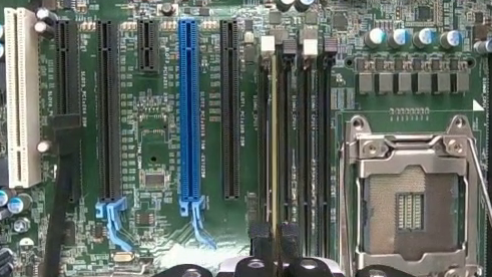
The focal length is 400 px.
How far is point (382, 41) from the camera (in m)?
0.207
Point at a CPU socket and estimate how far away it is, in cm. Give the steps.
Pixel: (413, 222)
Edge pixels: (345, 205), (478, 202)
Apparent size = sqrt((478 - 345)**2 + (205 - 202)**2) = 133 px
True size ~ 7.3 cm
Distance from the camera = focal length * true size / apparent size = 400 * 7.3 / 133 = 22.0 cm
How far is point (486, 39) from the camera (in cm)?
21.0
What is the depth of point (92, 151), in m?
0.203
